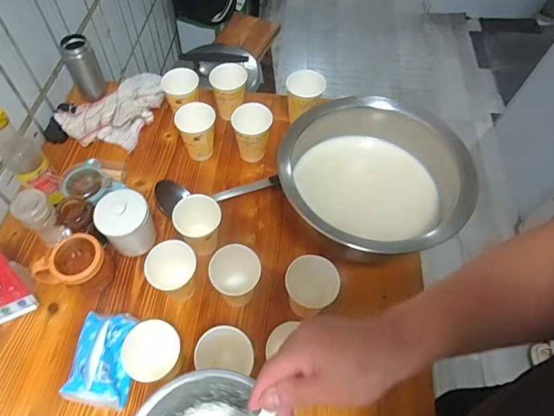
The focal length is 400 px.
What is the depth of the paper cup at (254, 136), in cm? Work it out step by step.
Edges: (251, 102), (251, 164)
Physical size ≈ 12.4 cm
Size in the image = 164 - 102 = 62 px
Distance from the camera = focal length × physical size / size in the image = 400 × 12.4 / 62 = 80.0 cm
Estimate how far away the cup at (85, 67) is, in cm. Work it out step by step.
Edges: (68, 35), (99, 99)
Physical size ≈ 16.2 cm
Size in the image = √((99 - 68)² + (99 - 35)²) = 71 px
Distance from the camera = focal length × physical size / size in the image = 400 × 16.2 / 71 = 91.3 cm
